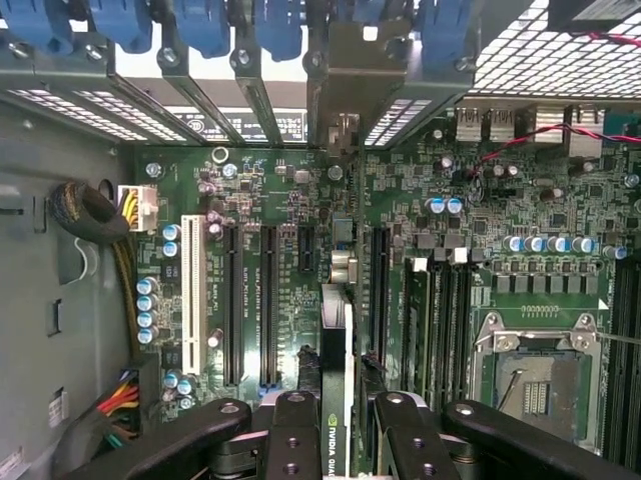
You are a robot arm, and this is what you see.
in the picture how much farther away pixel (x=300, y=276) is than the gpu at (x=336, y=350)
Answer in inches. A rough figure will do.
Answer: 4
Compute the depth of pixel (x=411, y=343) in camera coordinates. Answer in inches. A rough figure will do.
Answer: 9
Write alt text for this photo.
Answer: Black gripper holding a graphics card inside an open computer case.
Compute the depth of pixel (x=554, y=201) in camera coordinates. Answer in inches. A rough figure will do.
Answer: 9
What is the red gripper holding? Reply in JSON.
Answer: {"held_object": "NVIDIA graphics card", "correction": "the gripper is black, not red"}
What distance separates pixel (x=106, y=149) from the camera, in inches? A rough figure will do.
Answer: 8
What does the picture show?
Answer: A black robotic gripper holds an NVIDIA card over a green motherboard inside an open computer case.
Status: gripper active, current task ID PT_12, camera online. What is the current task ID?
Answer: PT_12
